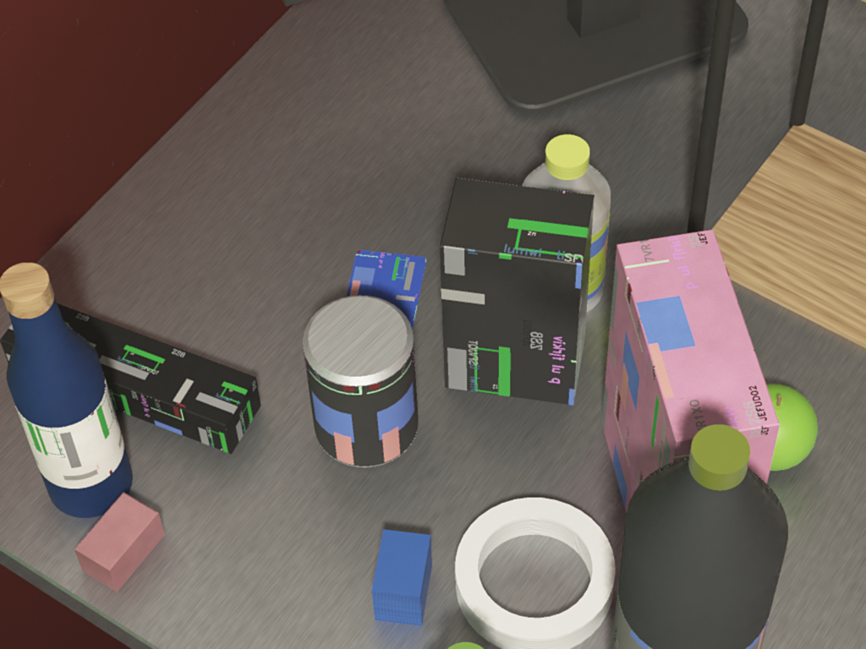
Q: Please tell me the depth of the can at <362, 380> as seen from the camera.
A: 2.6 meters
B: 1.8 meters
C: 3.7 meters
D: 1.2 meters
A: D
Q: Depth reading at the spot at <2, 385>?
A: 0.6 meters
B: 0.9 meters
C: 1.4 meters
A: C
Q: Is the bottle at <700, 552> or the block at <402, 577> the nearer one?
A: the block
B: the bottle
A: B
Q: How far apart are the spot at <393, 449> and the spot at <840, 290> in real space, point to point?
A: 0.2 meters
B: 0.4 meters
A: B
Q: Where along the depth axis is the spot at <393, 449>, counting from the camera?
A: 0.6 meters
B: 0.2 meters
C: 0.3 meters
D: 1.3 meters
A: D
